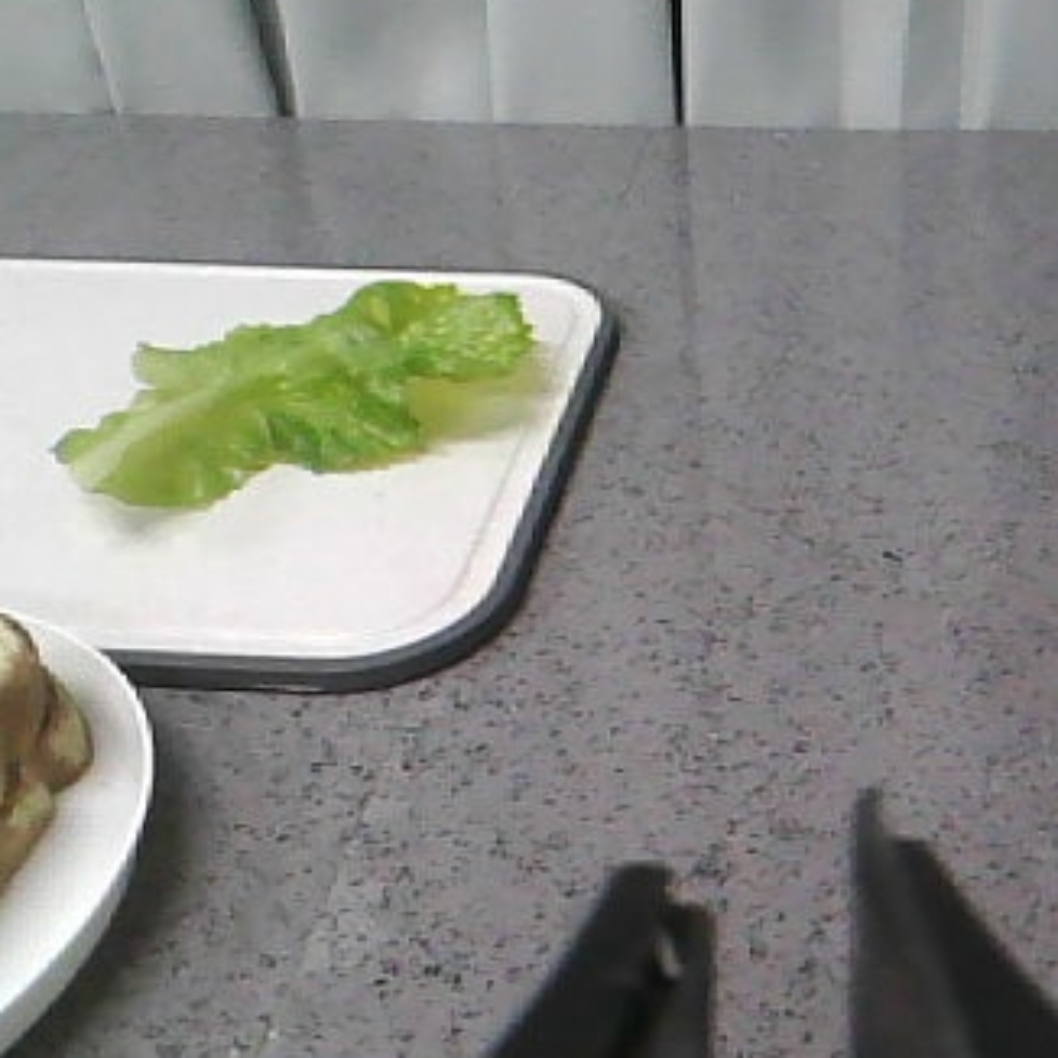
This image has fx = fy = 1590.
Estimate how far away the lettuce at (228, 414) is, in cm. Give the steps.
Real size ≈ 14.9 cm
Edge pixels: (58, 459), (529, 335)
Apparent size = √((529 − 58)² + (459 − 335)²) = 487 px
Depth = focal length × real size / apparent size = 1590 × 14.9 / 487 = 48.6 cm
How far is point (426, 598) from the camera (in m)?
0.441
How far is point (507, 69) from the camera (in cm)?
76.6
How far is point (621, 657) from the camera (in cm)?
42.9
